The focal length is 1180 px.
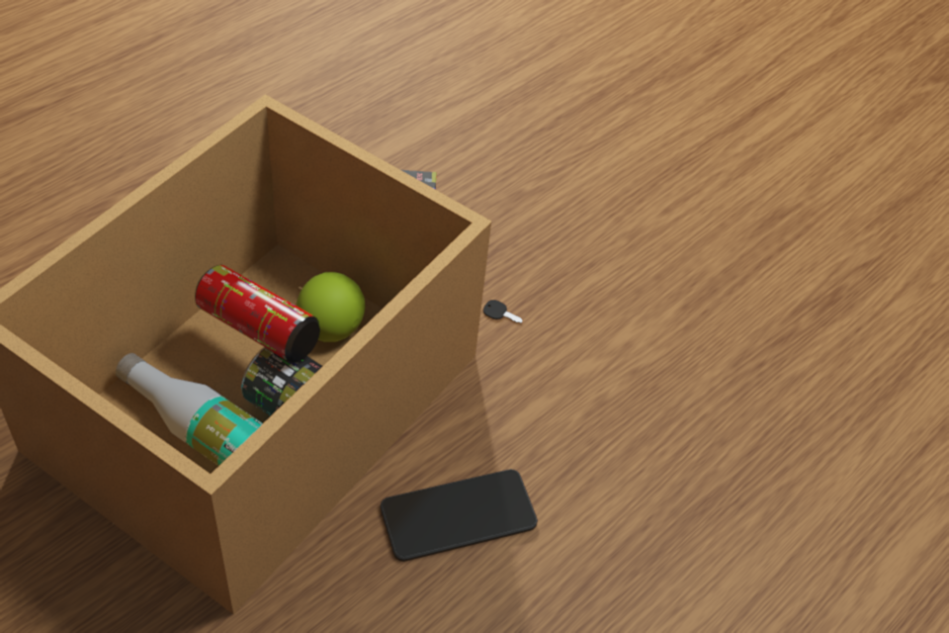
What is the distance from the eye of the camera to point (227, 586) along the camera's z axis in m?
1.09

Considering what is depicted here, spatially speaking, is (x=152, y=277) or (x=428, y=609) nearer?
(x=428, y=609)

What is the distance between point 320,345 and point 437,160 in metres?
0.34

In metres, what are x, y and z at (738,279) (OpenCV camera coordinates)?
(0.326, -0.046, 1.458)

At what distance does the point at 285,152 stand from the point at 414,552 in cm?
45.8

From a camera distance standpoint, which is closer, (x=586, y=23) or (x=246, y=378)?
(x=246, y=378)

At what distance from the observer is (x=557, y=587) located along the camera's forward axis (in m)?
1.17

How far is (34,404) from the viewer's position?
3.592 ft

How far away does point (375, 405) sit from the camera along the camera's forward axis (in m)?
1.17

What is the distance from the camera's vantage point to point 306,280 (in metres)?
1.40

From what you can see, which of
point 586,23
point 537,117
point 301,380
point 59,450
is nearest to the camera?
point 59,450

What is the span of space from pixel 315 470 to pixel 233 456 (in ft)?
0.48

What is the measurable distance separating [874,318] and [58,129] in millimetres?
1061

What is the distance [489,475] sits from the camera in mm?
1241

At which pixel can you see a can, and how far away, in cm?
(257, 313), 120.5 cm

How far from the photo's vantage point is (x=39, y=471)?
1.21 m

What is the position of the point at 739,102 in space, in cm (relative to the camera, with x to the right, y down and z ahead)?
(37.6, -30.3, 167.7)

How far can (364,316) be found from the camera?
54.03 inches
